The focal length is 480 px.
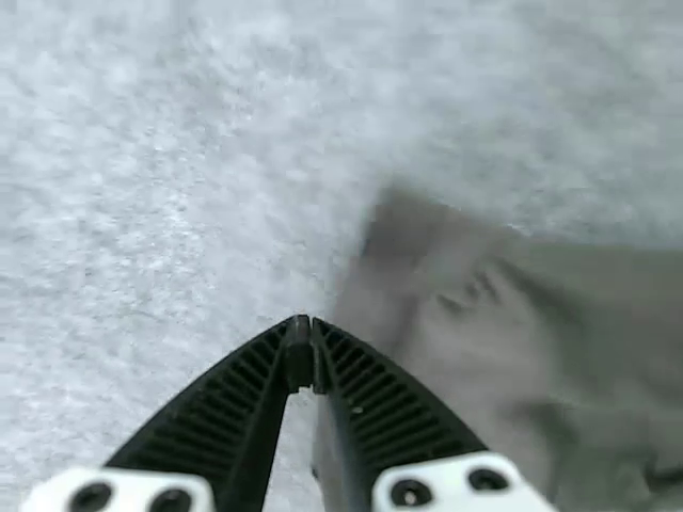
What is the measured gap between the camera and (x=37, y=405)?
0.211m

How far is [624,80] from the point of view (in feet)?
0.463

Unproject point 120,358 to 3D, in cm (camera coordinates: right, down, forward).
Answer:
(-8.5, 4.3, 19.7)

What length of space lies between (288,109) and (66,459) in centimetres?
20.0

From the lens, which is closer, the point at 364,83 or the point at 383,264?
the point at 364,83

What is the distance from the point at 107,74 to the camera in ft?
0.455

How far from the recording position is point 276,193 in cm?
15.8

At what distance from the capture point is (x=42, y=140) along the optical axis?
5.85 inches

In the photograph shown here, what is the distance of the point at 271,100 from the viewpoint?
0.468ft

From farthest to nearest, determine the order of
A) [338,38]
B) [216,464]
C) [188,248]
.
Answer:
[188,248] → [338,38] → [216,464]

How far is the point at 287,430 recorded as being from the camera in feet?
0.716

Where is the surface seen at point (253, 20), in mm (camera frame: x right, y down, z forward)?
(-21, -62, 132)

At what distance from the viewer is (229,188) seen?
0.516 feet

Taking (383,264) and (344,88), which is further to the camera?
(383,264)

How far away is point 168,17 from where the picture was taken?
13.1 centimetres

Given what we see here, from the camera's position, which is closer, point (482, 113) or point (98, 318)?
point (482, 113)

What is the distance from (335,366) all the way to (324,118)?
76 millimetres

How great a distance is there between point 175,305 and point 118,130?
6.7 cm

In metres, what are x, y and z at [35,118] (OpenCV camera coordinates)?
(-0.088, -0.039, 0.145)

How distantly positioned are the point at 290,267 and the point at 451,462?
106 millimetres

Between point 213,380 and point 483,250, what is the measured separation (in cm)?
10.4

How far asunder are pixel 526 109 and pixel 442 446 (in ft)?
0.343

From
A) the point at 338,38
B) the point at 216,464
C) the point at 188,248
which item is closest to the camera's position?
the point at 216,464
